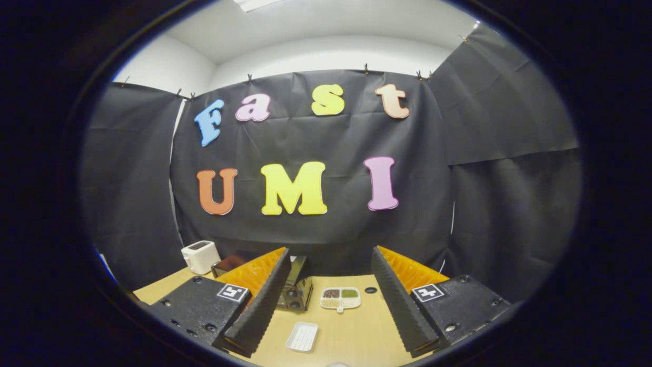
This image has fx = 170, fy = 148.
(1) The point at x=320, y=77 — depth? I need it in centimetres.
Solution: around 86.4 cm
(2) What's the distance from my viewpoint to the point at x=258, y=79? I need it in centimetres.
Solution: around 89.1 cm
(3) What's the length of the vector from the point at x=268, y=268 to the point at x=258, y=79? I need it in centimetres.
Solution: around 126.8 cm
